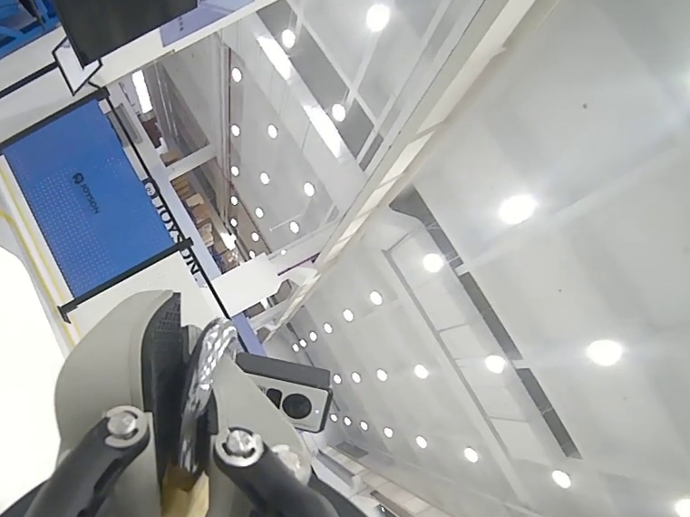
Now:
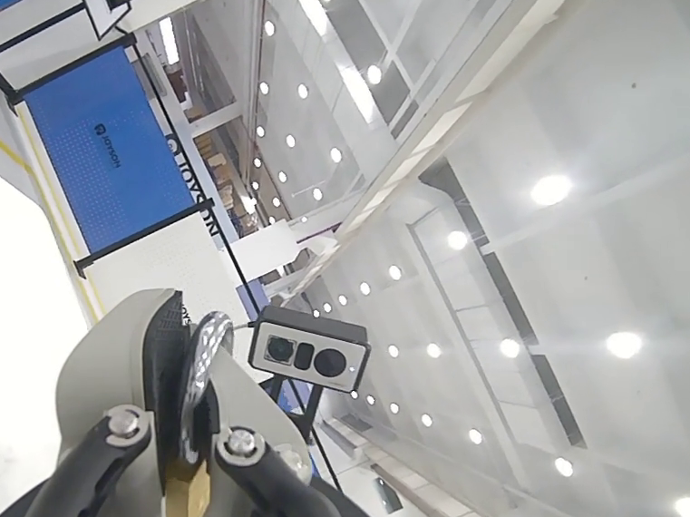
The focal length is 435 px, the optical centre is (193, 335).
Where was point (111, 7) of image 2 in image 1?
[83, 65]
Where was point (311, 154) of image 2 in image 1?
[285, 190]
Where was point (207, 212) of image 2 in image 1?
[187, 251]
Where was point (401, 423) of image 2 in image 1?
[396, 447]
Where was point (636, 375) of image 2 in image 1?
[620, 381]
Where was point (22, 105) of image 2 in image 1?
[1, 159]
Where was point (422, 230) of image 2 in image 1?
[397, 256]
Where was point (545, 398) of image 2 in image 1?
[534, 411]
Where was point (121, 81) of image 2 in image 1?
[96, 131]
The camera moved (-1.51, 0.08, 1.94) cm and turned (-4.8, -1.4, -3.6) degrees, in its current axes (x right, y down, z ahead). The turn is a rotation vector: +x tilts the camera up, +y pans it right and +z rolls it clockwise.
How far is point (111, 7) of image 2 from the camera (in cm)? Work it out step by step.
Match in image 1: (83, 65)
Lens distortion: too large to triangulate
Depth ≈ 246.6 cm
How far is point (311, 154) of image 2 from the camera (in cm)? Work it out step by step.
Match in image 1: (285, 190)
Lens distortion: small
Without the rotation = (285, 190) rotated by (4.8, 1.4, 3.6) degrees = (310, 154)
Parallax in x = 310 − 311 = -1 px, too small to triangulate
Depth ≈ 636.5 cm
